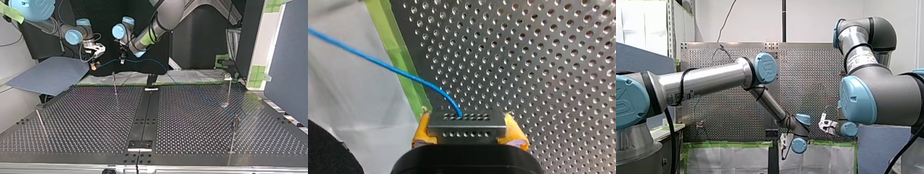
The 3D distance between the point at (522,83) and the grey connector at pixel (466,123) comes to 9.6 inches.
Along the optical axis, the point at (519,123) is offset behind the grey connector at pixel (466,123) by 10.4 inches.
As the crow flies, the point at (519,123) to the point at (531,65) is 4.3 inches.
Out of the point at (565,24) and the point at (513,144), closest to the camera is the point at (513,144).
